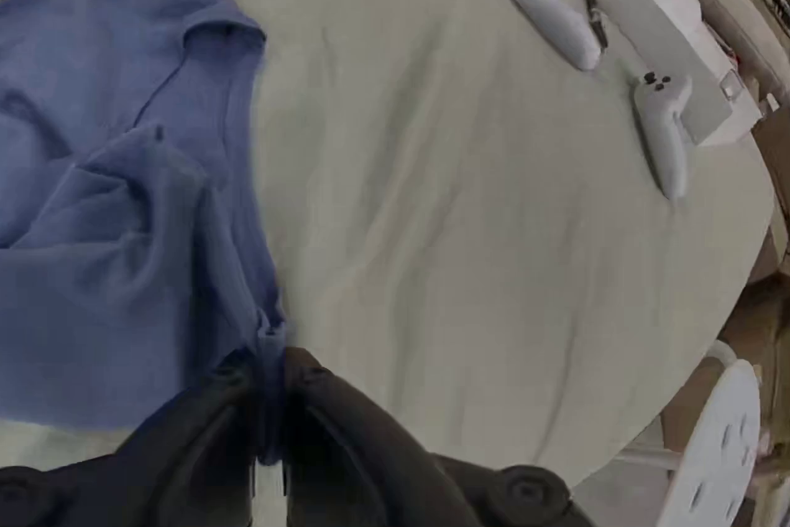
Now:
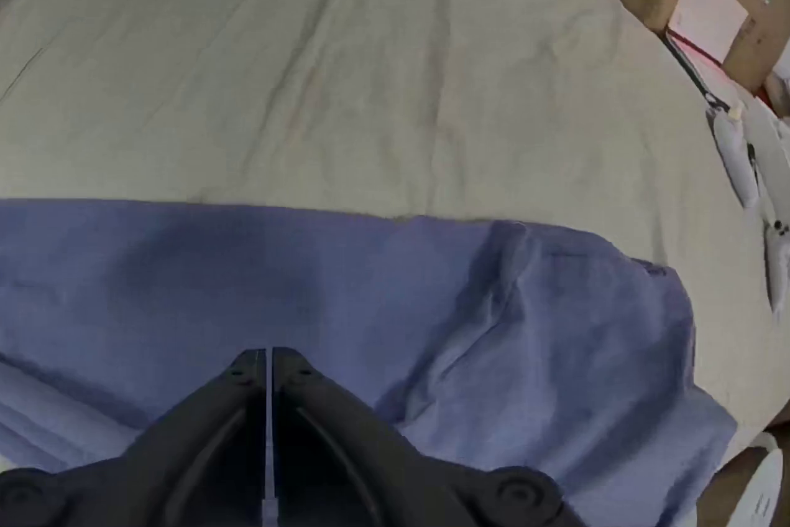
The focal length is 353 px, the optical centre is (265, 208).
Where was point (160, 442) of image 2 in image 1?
on the gripper
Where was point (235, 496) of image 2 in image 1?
on the gripper
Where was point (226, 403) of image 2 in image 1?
on the gripper
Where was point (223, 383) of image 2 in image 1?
on the gripper
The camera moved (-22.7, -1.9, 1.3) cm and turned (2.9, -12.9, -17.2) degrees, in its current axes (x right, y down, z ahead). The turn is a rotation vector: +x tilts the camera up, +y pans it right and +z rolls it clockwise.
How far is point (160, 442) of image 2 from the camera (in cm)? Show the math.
Same point in image 1: it moves with the camera, so can't triangulate
Depth by eye ≈ 5.8 cm
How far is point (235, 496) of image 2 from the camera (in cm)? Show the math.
Same point in image 1: it moves with the camera, so can't triangulate
Depth by eye ≈ 6.6 cm
